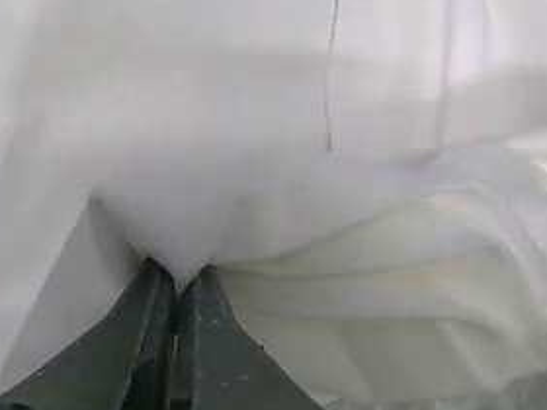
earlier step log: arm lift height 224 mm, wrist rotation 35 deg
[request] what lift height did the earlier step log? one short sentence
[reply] The logged lift height was 224 mm.
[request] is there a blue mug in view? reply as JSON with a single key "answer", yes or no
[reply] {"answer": "no"}
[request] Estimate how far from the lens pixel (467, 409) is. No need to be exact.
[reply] approximately 0.30 m
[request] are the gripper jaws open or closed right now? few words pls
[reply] closed or nearly closed
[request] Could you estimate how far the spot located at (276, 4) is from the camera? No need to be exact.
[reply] approximately 0.23 m
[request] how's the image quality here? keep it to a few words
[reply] soft and a bit blurry
